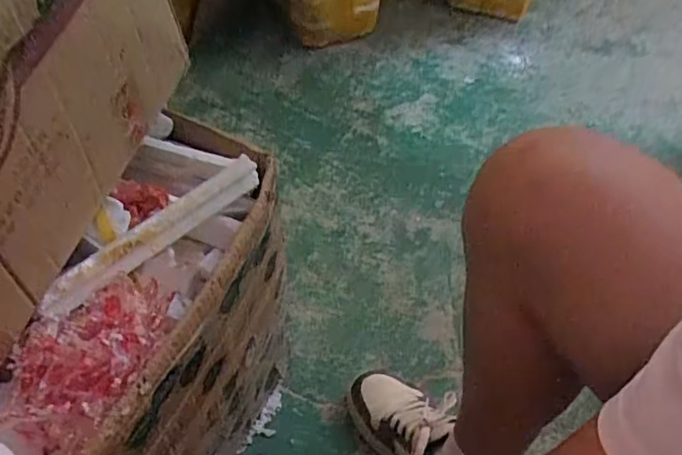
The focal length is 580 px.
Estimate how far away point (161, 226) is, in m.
0.533
